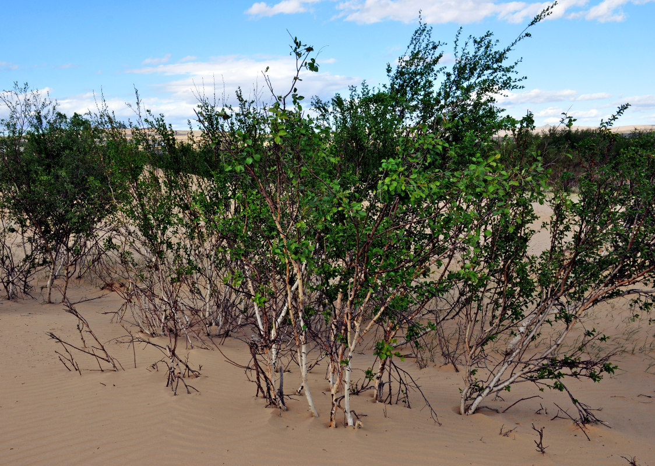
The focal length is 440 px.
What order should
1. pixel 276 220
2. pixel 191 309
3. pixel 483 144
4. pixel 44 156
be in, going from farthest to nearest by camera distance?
pixel 44 156
pixel 191 309
pixel 483 144
pixel 276 220

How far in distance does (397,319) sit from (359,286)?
1.67 feet

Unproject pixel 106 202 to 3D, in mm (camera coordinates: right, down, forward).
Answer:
(-4783, -662, 9484)

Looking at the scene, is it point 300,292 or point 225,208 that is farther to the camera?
point 225,208

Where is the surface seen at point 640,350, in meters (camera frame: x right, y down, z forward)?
(5.59, 2.10, 7.83)

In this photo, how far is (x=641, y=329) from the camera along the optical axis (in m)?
8.68

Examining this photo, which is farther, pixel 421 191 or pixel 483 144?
pixel 483 144

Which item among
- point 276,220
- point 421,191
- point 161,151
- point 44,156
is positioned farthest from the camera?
point 44,156

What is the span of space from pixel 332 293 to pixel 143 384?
260cm

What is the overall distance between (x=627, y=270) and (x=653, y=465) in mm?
1870

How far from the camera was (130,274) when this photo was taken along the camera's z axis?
441 inches

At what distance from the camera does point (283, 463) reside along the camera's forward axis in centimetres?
359

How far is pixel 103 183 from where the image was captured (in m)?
9.13

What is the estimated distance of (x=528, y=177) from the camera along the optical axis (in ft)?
10.2

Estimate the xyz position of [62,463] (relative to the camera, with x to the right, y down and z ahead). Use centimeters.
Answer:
(-213, 186, 353)

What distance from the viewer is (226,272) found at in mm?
7402

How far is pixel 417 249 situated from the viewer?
3.92m

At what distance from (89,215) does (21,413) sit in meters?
5.97

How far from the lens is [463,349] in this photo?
7996 millimetres

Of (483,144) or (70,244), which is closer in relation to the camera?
(483,144)

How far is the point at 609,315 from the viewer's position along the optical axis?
31.1 feet

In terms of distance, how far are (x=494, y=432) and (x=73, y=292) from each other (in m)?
9.58

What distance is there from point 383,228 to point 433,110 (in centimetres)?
486
